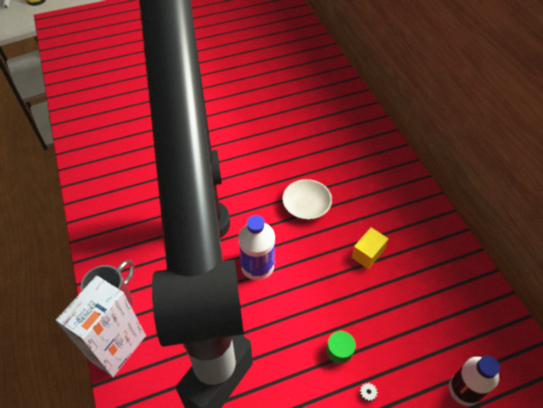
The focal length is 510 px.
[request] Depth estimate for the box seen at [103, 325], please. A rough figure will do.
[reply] 0.75 meters
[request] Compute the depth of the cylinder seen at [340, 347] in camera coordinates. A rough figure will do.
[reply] 0.86 meters
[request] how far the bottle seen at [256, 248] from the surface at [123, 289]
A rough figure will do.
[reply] 0.24 meters
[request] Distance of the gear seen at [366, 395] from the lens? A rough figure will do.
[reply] 0.83 meters
